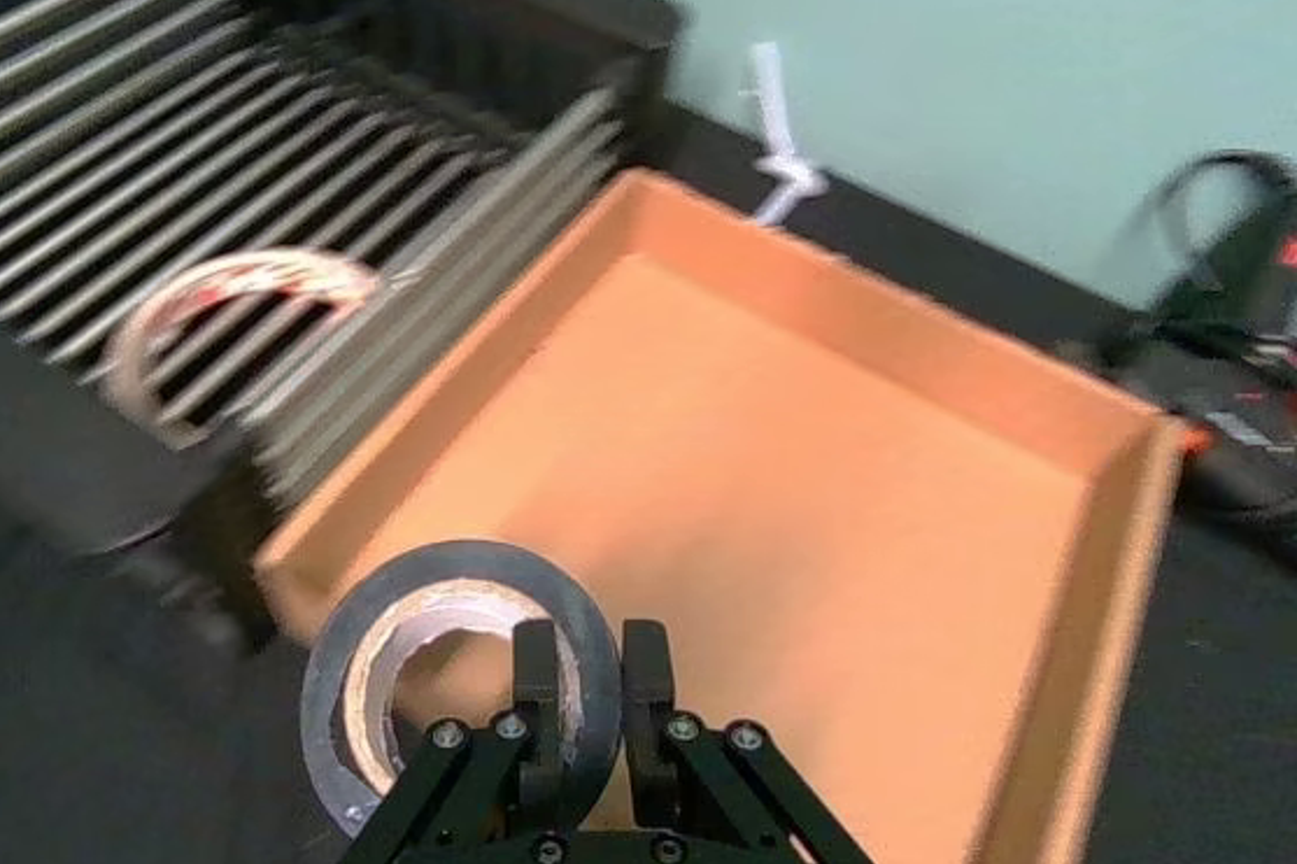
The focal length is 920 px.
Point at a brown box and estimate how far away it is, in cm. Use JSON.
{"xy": [886, 518], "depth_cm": 30.0}
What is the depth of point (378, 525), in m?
0.282
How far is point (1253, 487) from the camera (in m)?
0.288
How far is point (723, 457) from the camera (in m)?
0.311
